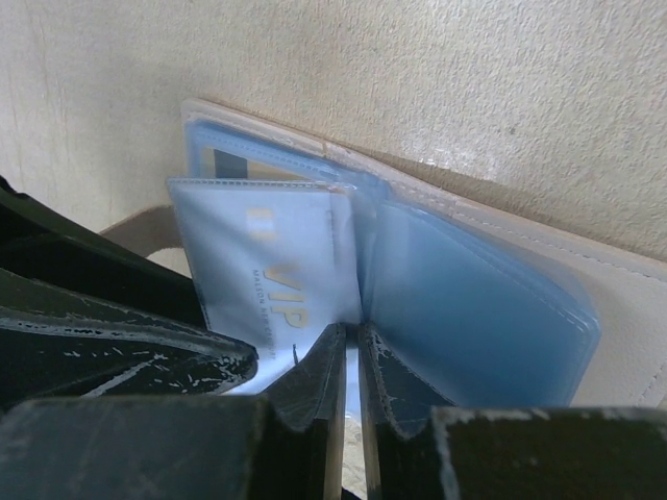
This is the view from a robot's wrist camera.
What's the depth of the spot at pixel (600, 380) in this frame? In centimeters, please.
Approximately 11.0 centimeters
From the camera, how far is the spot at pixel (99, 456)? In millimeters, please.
Approximately 31 millimeters
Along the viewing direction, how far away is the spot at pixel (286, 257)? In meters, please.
Approximately 0.135 meters
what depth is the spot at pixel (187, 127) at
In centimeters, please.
Approximately 15.9 centimeters
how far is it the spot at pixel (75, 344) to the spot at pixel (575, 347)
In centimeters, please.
Approximately 12.3 centimeters
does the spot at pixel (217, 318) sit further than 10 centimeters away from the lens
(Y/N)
Y
